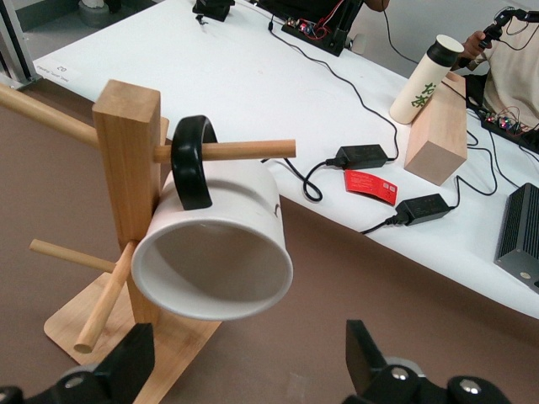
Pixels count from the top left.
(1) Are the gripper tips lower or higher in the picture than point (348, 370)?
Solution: higher
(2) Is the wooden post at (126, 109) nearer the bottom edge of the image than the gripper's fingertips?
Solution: no
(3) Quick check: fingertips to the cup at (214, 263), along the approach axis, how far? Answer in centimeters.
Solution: ~7.9 centimeters
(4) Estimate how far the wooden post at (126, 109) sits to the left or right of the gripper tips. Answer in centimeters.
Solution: left: 5.8 centimeters
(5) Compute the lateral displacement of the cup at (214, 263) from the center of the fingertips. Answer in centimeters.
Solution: left: 3.3 centimeters
